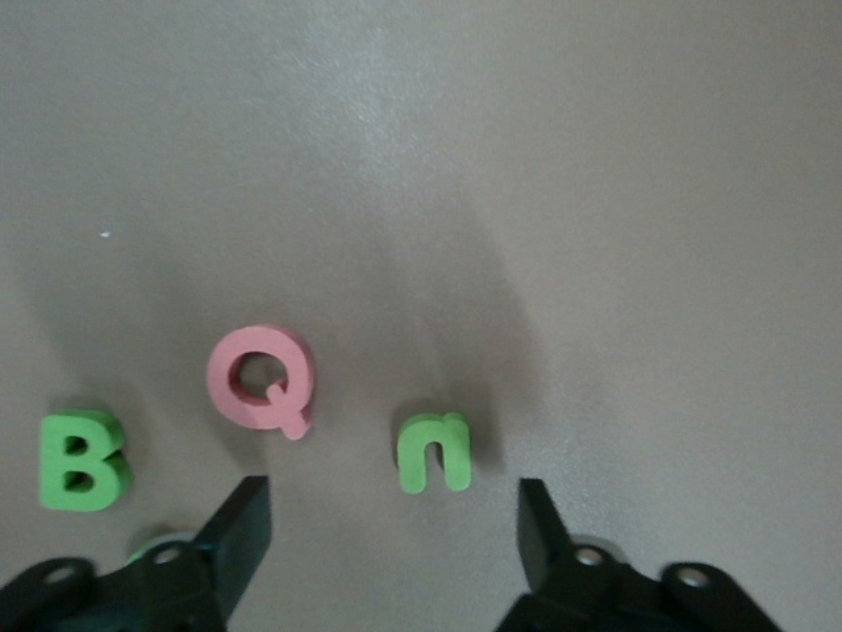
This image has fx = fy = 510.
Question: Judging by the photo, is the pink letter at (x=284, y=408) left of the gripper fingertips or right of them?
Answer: Left

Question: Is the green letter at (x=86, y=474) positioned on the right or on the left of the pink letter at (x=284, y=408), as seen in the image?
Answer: Left

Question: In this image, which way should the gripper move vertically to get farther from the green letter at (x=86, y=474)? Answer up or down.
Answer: Down

